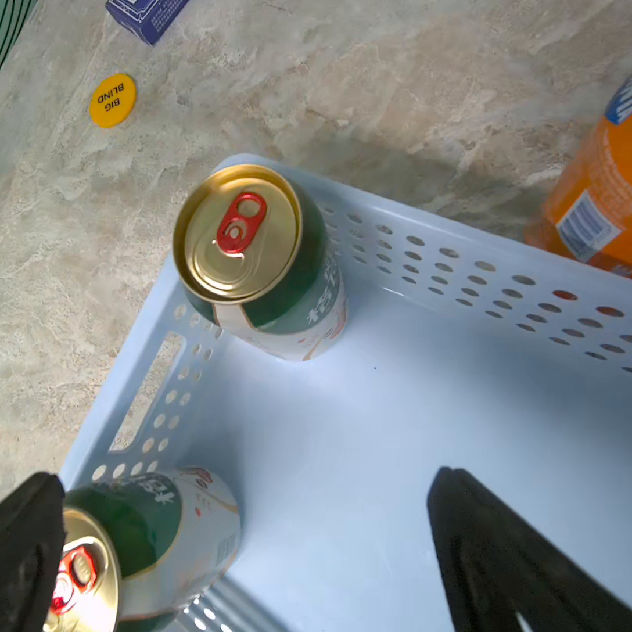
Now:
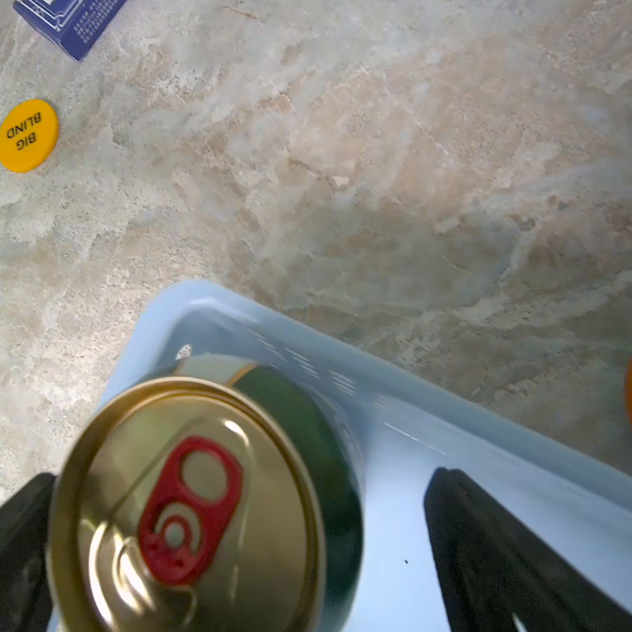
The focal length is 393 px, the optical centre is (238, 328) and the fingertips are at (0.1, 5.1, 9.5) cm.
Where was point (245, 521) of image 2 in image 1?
[268, 223]
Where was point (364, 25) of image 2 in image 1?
[364, 13]
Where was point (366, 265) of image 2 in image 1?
[357, 178]
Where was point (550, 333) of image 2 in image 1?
[480, 216]
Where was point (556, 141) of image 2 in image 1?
[493, 88]
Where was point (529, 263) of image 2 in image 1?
[469, 171]
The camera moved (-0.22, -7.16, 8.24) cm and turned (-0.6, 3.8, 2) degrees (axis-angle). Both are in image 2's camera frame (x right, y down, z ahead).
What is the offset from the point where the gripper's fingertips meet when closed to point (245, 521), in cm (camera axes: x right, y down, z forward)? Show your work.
Match in image 1: (268, 223)
Lens distortion: small, but non-square pixels can throw off triangulation
Depth ≈ 7.2 cm
Right of the camera ≈ 0.1 cm
Down from the camera ≈ 3.3 cm
Offset = (right, down, depth) - fingertips = (0.1, 3.3, 7.2) - (0.1, 5.1, 9.5) = (0.0, -1.8, -2.3) cm
Between the fingers? no
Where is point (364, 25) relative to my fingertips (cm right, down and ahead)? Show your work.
Match in image 1: (364, 13)
Lens distortion: small
Without the rotation = (364, 13) rotated by (0.6, -3.8, -2) degrees = (326, 8)
Disparity in x = 326 - 364 = -38 px
Pixels from centre = 326 - 238 = 88 px
Depth = (focal length × move right - pixels from centre × move ahead) / disparity = (393 × (-0.22) - 88 × 8.24) / (-38) = (-86.46 - 725.12) / (-38) = -811.58 / (-38) = 21.4 cm
Right of the camera ≈ 6.8 cm
Down from the camera ≈ -15.4 cm
Offset = (right, down, depth) - fingertips = (6.8, -15.4, 21.4) - (0.1, 5.1, 9.5) = (6.7, -20.5, 11.9) cm
Between the fingers? no
